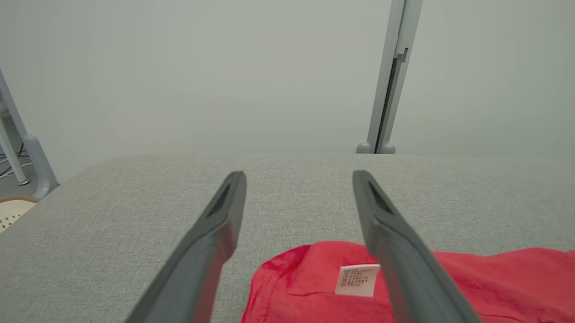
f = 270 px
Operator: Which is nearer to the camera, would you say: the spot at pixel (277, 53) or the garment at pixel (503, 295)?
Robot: The garment at pixel (503, 295).
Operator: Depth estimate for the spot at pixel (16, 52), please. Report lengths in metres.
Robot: About 0.689 metres.
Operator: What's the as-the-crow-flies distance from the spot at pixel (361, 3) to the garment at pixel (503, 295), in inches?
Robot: About 25.6 inches.
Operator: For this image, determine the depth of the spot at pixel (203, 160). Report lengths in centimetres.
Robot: About 43.1 centimetres.
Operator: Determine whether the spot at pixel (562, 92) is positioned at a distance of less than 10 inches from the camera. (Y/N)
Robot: N.
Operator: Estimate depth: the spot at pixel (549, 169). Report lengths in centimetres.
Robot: About 41.8 centimetres.
